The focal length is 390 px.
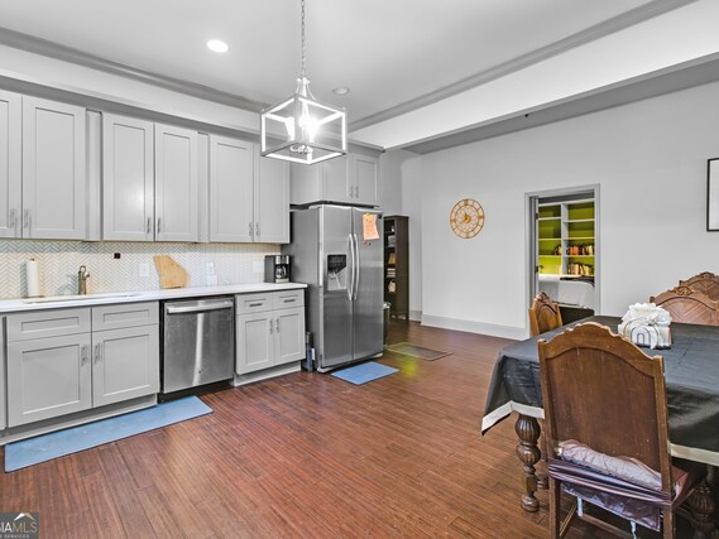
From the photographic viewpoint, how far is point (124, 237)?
3.46 metres

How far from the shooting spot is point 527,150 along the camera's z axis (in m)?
5.67

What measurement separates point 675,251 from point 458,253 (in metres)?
2.88

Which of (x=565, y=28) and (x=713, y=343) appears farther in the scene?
(x=565, y=28)

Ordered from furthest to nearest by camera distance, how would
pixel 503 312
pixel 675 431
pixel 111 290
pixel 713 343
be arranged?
pixel 503 312 → pixel 111 290 → pixel 713 343 → pixel 675 431

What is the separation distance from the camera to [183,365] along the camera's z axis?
3487mm

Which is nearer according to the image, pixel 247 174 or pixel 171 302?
pixel 171 302

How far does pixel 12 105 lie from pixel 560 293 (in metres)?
6.84

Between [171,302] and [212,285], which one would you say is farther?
[212,285]

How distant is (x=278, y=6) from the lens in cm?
299

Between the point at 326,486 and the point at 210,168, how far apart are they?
312cm

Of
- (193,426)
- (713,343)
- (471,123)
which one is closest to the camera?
(713,343)

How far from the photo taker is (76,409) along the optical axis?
292 centimetres

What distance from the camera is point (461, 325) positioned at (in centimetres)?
651

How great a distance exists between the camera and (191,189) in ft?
12.5

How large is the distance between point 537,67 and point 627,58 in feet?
2.53

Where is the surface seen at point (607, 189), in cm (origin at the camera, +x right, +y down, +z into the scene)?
(316, -102, 496)

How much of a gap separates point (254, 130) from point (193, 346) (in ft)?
7.35

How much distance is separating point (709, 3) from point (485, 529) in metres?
3.85

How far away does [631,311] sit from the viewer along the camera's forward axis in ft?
6.93

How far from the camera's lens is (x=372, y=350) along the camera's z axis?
4745 millimetres

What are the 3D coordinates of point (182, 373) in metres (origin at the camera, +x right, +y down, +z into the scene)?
(-1.57, 0.92, 3.48)

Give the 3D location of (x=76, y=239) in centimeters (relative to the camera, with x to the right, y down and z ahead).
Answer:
(-232, -25, 323)
